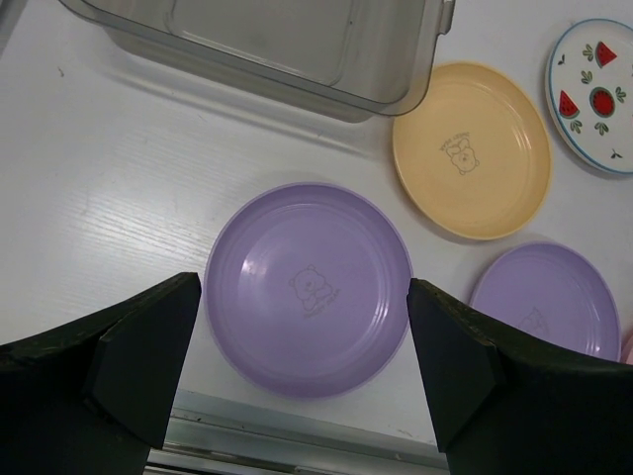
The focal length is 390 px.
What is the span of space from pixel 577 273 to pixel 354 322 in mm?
274

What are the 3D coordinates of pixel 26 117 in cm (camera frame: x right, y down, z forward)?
(-25.2, -10.8, 33.3)

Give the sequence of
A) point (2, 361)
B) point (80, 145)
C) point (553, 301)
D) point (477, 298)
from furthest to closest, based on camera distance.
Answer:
point (553, 301), point (477, 298), point (80, 145), point (2, 361)

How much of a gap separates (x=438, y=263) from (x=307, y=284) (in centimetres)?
14.6

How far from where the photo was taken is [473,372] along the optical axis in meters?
0.09

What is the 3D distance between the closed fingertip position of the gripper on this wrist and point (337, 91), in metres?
0.22

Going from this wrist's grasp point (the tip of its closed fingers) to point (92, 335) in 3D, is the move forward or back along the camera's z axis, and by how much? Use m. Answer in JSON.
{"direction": "back", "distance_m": 0.064}

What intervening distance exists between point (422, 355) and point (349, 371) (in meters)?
0.26

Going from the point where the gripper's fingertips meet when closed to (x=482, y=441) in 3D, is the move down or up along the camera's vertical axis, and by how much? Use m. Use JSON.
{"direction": "down", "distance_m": 0.026}

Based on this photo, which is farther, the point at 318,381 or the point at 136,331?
the point at 318,381

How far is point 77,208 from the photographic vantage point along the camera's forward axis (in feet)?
1.10

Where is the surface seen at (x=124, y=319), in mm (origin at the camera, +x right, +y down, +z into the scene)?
(-48, 19, 96)

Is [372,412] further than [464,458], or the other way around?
[372,412]

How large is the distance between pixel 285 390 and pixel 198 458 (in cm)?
10.0

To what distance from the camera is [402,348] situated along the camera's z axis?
39.6cm

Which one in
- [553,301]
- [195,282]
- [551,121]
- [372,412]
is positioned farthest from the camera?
[551,121]

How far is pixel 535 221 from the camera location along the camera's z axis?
1.489 ft

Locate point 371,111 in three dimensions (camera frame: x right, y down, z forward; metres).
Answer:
(0.045, -0.107, 0.319)

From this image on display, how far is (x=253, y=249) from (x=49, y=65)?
0.24 meters

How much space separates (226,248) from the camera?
0.36 m

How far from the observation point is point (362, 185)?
1.328 ft

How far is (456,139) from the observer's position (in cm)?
43.7

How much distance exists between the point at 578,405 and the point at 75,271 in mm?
368

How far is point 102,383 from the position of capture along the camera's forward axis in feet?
0.28

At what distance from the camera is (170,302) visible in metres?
0.12

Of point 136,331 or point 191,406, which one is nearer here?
point 136,331

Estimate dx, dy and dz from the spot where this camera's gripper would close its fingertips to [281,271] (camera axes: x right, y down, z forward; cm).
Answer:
(-2.8, 1.2, 22.3)
